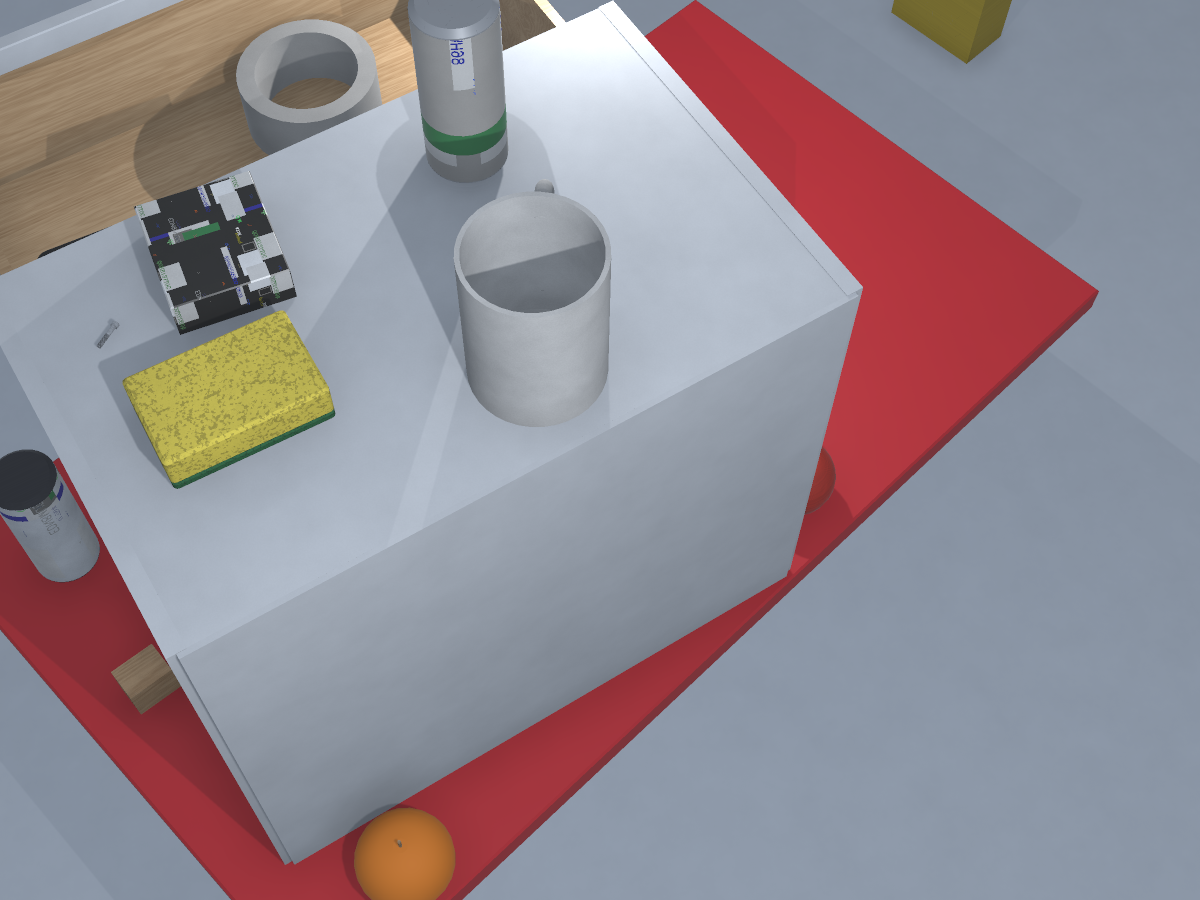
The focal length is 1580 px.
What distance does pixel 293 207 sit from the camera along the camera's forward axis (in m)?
1.003

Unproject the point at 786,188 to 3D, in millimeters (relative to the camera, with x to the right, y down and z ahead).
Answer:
(179, -251, 1523)

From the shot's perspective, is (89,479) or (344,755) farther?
(344,755)

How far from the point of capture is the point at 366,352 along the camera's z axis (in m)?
0.948

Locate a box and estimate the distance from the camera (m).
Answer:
[215,252], 0.950 m

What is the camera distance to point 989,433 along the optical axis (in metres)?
2.266

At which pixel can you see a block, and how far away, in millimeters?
(146, 679), 1227 millimeters

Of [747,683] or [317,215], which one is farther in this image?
[747,683]

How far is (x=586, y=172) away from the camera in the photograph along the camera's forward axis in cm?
102.0

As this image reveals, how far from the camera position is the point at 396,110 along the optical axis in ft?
3.429

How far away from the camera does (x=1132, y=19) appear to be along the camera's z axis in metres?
2.682

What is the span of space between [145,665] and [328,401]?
1.402ft

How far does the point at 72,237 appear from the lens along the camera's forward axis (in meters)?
1.146

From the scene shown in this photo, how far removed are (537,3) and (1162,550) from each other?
139.3cm

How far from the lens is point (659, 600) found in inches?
46.86

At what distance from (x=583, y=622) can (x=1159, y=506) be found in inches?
52.49

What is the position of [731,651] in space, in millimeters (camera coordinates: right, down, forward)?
(174, 266, 2093)

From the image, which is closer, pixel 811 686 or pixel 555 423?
pixel 555 423

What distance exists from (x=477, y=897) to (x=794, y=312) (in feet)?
3.866
